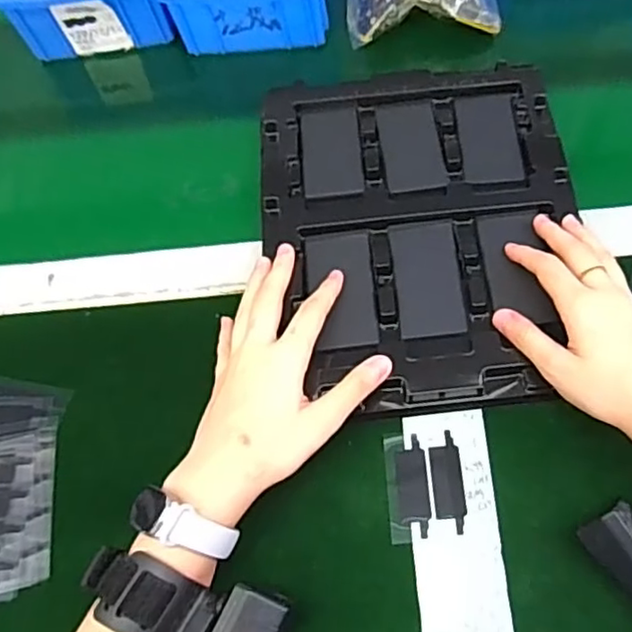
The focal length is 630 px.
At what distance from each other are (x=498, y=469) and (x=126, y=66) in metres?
0.50

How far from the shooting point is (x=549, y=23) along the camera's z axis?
65.0 cm

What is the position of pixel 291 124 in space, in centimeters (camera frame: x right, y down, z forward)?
(-1.3, -14.7, 50.6)

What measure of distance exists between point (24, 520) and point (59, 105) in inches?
16.17

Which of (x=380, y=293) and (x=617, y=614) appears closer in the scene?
(x=617, y=614)

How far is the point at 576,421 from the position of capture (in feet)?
1.21

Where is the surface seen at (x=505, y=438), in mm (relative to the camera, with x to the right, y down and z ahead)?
(121, 78, 376)

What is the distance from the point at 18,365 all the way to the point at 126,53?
31.5 cm

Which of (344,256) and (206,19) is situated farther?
(206,19)

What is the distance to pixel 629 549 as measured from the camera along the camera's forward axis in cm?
30.3

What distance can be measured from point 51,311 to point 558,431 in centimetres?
36.4

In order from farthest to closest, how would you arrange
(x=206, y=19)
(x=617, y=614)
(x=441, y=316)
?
(x=206, y=19)
(x=441, y=316)
(x=617, y=614)

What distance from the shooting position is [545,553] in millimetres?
344

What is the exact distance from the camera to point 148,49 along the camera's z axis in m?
0.62

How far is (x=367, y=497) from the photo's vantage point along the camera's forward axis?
1.245ft

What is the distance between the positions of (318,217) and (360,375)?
5.37 inches

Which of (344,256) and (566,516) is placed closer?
(566,516)

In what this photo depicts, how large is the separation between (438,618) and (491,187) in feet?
0.94

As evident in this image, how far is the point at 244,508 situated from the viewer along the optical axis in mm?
344

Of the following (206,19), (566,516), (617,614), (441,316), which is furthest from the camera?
(206,19)

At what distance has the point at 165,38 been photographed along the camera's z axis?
0.61m

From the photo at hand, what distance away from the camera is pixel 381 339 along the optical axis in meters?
0.41

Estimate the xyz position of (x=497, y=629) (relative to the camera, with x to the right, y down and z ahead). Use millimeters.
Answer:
(103, 176, 328)
